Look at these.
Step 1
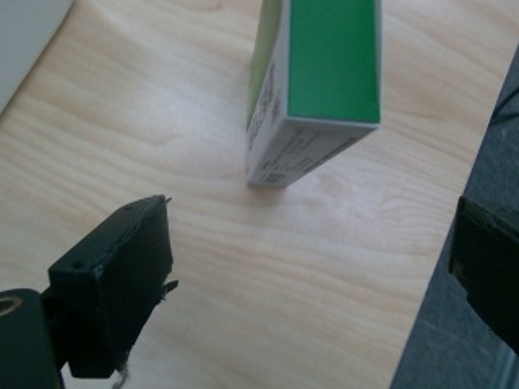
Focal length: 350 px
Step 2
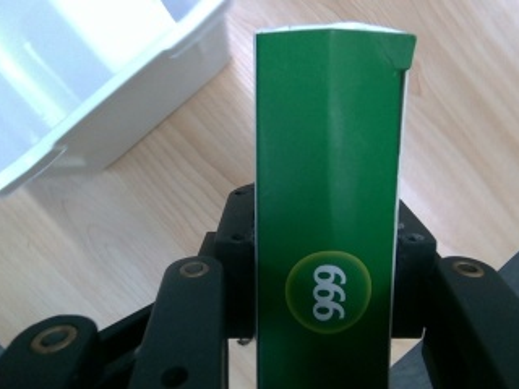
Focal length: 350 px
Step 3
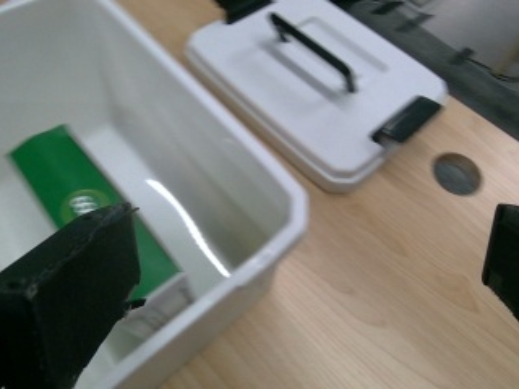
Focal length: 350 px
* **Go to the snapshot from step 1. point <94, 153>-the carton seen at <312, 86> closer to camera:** carton seen at <312, 86>
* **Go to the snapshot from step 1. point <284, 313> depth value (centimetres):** 23.0
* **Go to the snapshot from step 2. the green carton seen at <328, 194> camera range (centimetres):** 7.0
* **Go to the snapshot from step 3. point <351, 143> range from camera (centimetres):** 30.7
